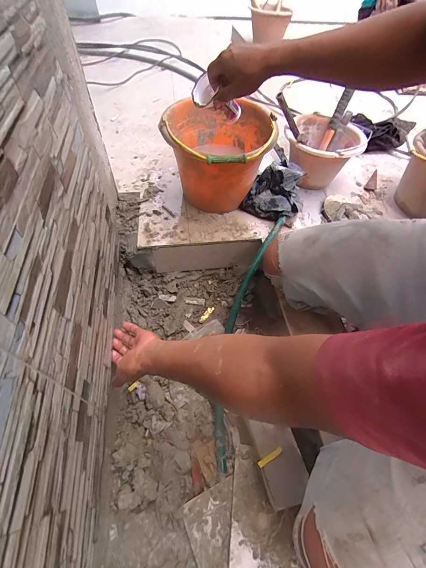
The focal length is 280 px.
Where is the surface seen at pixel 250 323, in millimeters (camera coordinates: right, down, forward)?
(101, 105, 748)

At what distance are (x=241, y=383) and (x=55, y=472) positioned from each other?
216mm

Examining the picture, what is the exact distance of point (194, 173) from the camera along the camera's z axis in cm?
63.0

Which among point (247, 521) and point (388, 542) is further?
point (247, 521)

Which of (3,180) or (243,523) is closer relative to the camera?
(3,180)

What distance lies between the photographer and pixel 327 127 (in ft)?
3.143

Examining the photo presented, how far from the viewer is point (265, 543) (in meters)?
0.470

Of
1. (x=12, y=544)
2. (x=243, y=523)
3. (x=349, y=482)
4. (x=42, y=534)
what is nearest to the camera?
(x=12, y=544)

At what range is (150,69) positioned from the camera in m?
1.230

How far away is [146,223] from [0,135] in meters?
0.468

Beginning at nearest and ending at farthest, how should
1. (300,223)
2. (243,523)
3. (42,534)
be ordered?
(42,534) → (243,523) → (300,223)

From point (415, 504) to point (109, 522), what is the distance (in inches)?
18.19

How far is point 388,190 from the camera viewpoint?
98.8 cm

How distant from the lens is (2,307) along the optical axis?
0.752ft

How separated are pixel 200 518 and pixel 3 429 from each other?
0.429 m

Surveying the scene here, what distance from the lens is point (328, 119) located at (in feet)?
3.122

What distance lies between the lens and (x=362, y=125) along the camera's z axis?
110.1 centimetres

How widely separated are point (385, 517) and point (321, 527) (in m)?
0.069

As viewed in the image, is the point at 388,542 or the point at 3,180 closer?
the point at 3,180

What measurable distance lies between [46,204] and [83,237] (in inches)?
4.50

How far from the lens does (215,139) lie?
0.783 m

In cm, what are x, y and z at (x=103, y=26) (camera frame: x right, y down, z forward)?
(-61.7, -145.0, 156.7)

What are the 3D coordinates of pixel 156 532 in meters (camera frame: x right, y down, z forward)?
(-0.097, 0.428, 0.478)
